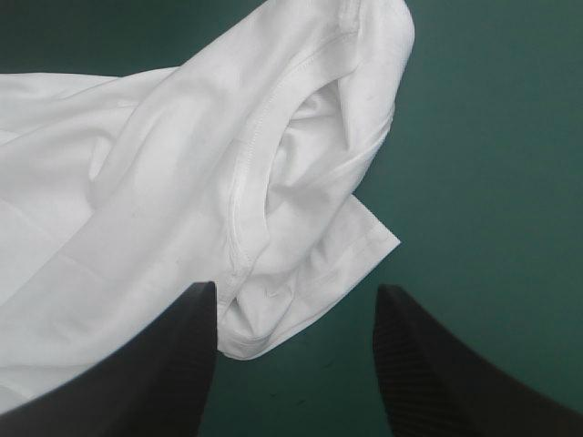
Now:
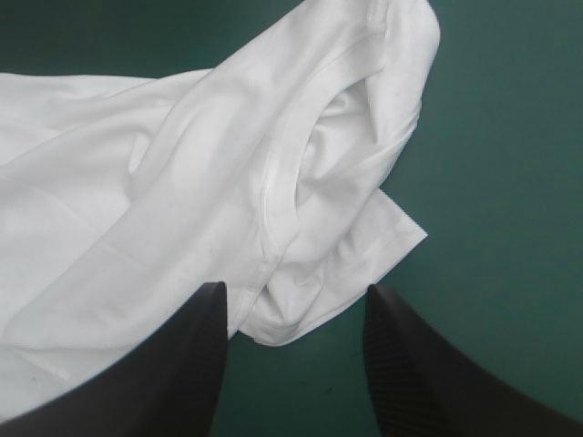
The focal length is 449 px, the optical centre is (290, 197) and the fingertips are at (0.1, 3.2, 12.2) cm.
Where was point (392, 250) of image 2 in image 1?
[365, 257]
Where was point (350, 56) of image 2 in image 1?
[321, 57]
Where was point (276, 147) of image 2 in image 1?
[245, 152]
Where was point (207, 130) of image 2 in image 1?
[172, 134]
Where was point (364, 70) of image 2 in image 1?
[336, 71]
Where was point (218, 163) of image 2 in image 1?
[184, 169]
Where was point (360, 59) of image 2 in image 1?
[332, 59]
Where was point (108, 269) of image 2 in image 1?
[70, 283]
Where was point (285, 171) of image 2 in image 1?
[255, 178]
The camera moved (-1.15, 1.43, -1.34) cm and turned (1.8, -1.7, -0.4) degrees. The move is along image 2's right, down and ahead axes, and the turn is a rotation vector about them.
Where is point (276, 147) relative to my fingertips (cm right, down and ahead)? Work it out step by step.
In image 1: (245, 152)
Lens distortion: small
With the camera's turn undone = (245, 152) rotated by (-1.8, 1.7, 0.4) degrees = (259, 166)
Disparity in y = 166 - 147 = 19 px
Pixels from centre = 166 - 197 = -31 px
Depth = (focal length * move down - pixels from centre * move ahead) / disparity = (449 * 1.43 - (-31) * (-1.34)) / 19 = (642.07 - 41.54) / 19 = 600.53 / 19 = 31.6 cm
Right of the camera = (x - centre x) * depth / focal length = (276 - 290) * 31.6 / 449 = -1.0 cm
Down from the camera = (y - centre y) * depth / focal length = (147 - 197) * 31.6 / 449 = -3.5 cm
From the fingertips = (right, down, depth) - fingertips = (-1.0, -3.5, 31.6) - (0.1, 3.2, 12.2) = (-1.1, -6.7, 19.4) cm
If I closed now, would that point be between the fingertips? no
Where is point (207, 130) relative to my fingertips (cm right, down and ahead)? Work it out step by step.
In image 1: (172, 134)
Lens distortion: small
With the camera's turn undone = (172, 134) rotated by (-1.8, 1.7, 0.4) degrees = (187, 148)
Disparity in x = 187 - 207 = -20 px
Pixels from centre = 187 - 290 = -103 px
Depth = (focal length * move right - pixels from centre * move ahead) / disparity = (449 * (-1.15) - (-103) * (-1.34)) / (-20) = (-516.35 - 138.02) / (-20) = -654.37 / (-20) = 32.7 cm
Right of the camera = (x - centre x) * depth / focal length = (207 - 290) * 32.7 / 449 = -6.0 cm
Down from the camera = (y - centre y) * depth / focal length = (130 - 197) * 32.7 / 449 = -4.9 cm
From the fingertips = (right, down, depth) - fingertips = (-6.0, -4.9, 32.7) - (0.1, 3.2, 12.2) = (-6.1, -8.1, 20.5) cm
If I closed now, would that point be between the fingertips? no
